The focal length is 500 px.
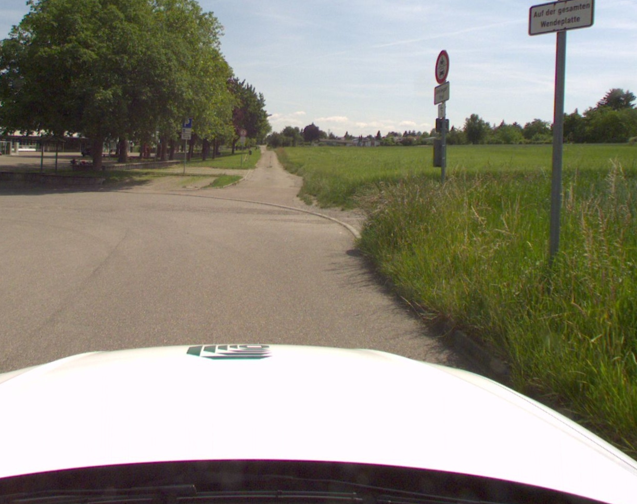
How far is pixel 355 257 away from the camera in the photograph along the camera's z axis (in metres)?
7.89

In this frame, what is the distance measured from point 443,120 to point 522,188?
1.67m

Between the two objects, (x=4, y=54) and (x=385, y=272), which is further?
(x=4, y=54)

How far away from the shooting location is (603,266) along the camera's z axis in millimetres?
3677

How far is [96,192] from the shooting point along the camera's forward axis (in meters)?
21.0

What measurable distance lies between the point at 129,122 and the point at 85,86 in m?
4.77

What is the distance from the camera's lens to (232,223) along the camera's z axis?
1161 centimetres

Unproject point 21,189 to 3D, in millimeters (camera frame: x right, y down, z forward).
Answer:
(-13863, -2644, 21430)

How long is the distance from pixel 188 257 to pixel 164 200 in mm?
10897

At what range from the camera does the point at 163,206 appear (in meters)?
15.3

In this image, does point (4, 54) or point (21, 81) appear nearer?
point (21, 81)

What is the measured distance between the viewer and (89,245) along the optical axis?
8491 millimetres

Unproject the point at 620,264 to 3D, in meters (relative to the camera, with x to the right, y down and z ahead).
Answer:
(1.90, 0.04, 3.79)

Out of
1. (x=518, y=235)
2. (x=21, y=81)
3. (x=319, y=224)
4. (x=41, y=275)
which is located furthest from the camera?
(x=21, y=81)

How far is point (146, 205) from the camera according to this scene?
620 inches

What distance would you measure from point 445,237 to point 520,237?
27.3 inches

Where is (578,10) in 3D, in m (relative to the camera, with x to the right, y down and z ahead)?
(1.86, -1.74, 3.84)

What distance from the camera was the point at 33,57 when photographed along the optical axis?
20.2 meters

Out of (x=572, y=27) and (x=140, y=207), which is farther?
(x=140, y=207)

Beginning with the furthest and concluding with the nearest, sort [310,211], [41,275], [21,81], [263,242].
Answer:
[21,81] → [310,211] → [263,242] → [41,275]

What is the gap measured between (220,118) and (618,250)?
46598 millimetres

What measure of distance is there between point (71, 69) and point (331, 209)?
19.3 m

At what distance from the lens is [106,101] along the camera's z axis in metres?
20.7
